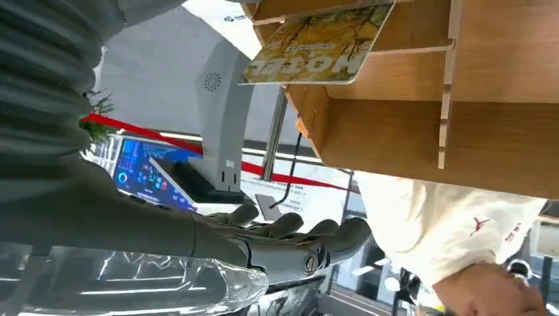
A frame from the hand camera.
1. Please compute the straight-line distance between the spot at pixel column 412, row 34 and the spot at pixel column 449, row 28. Answer in m.
0.016 m
2. what is distance of the spot at pixel column 418, row 33 to the camera
Answer in m.
0.131 m
3. Depth estimate for the spot at pixel column 449, row 28, please. Answer in m.
0.120 m
4. Which is nearer to us in this shot, the spot at pixel column 412, row 46 or the spot at pixel column 425, row 294?
the spot at pixel column 412, row 46
5. the depth at the spot at pixel column 372, row 68, in m?
0.216 m
6. How far is the spot at pixel column 412, row 34 from me, looking through this camera, in m?
0.133 m
